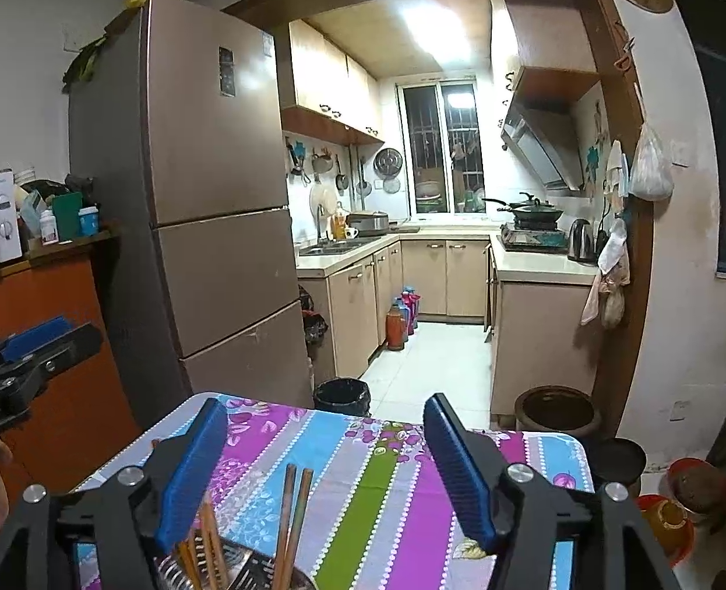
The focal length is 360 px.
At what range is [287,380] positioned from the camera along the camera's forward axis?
1.27m

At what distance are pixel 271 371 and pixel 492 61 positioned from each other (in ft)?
9.36

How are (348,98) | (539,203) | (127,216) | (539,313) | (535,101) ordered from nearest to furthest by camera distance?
(127,216) → (539,313) → (535,101) → (539,203) → (348,98)

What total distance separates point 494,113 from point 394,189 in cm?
126.1

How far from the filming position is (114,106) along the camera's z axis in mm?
740

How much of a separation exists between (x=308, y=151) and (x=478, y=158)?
5.475ft

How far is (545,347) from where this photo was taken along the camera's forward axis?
1.44 meters

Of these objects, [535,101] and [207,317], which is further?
[535,101]

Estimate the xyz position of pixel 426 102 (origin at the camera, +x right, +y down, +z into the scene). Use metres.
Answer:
(0.658, -1.883, 3.124)

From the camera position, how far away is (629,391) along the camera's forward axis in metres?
1.06

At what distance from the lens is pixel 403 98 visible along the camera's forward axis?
3.16 meters

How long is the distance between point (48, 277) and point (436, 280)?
2.78m

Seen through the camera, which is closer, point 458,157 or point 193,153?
point 193,153

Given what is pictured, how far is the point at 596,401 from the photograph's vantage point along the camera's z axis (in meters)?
1.35

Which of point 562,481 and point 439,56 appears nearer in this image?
point 562,481

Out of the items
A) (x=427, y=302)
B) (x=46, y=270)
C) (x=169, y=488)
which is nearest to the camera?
(x=169, y=488)

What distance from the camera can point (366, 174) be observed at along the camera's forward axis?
3.39 metres

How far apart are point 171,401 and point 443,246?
247.6 centimetres

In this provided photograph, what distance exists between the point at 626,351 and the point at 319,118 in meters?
2.08

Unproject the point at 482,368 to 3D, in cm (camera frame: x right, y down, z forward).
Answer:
(81.4, 48.3, 228.4)

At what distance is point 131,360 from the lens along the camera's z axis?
980 millimetres

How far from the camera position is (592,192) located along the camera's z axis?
59.99 inches

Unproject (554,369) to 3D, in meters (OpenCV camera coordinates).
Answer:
(0.895, 0.328, 1.459)
